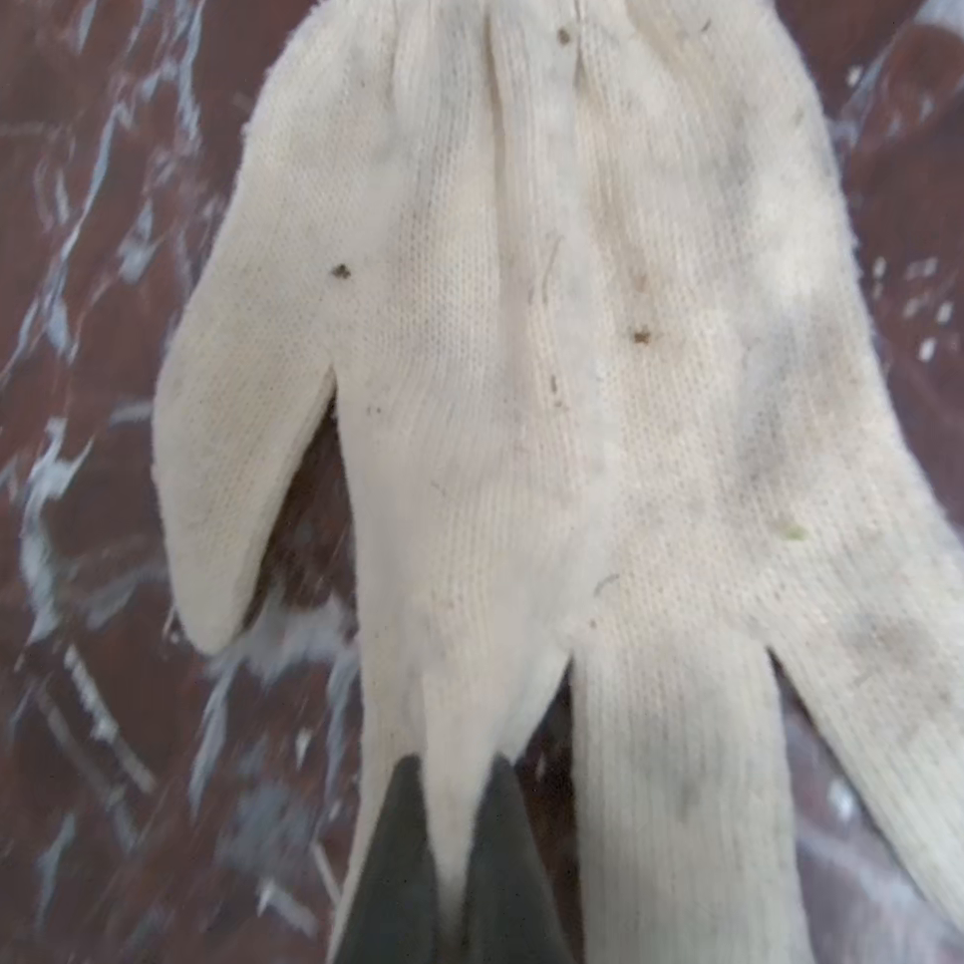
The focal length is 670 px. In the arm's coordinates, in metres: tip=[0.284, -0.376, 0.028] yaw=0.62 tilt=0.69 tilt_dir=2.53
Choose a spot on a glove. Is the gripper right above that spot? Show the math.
Glove: pixel (591, 337)
Going straight down, the gripper lands at: (485, 754)
Error right in the picture ≈ 0.020 m
Error up in the picture ≈ 0.063 m
Picture right, in the arm's axes = (cos(yaw), sin(yaw)) = (cos(0.62), sin(0.62)) = (0.814, 0.581)
Picture up, in the arm's axes = (-sin(yaw), cos(yaw)) = (-0.581, 0.814)
Move = error right * picture right + error up * picture up = 0.020 * (0.814, 0.581) + 0.063 * (-0.581, 0.814) = (-0.020, 0.063) m
Target = tip + move = (0.284, -0.376) + (-0.020, 0.063) = (0.264, -0.313) m
Length of the move = sqrt((-0.020)^2 + 0.063^2) = 0.066 m
Lined up (within 0.02 m)? 0.066 >= 0.02, so no
